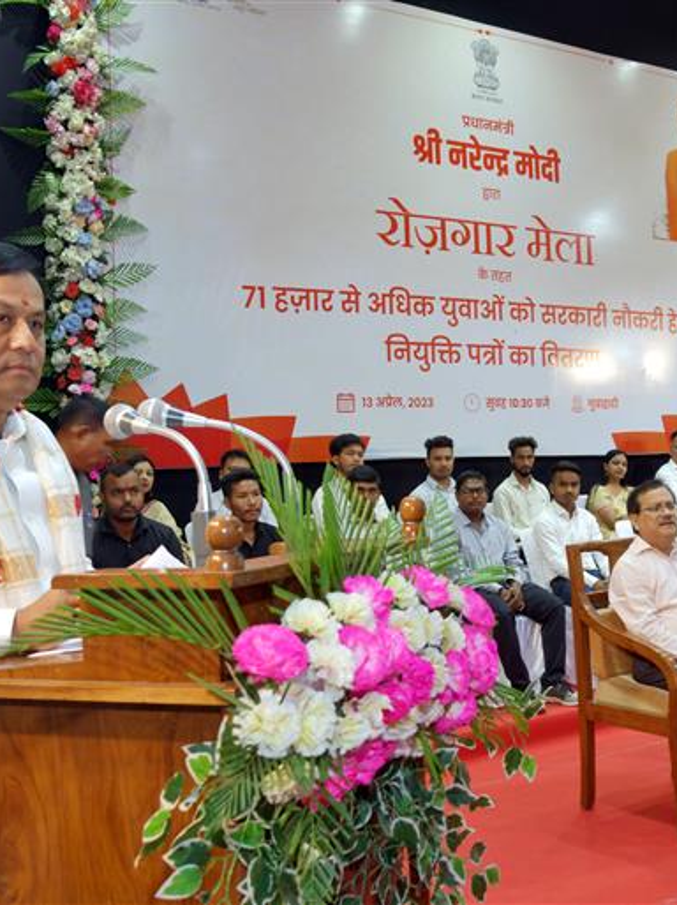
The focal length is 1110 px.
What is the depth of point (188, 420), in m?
1.504
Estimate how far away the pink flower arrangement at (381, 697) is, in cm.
116.3
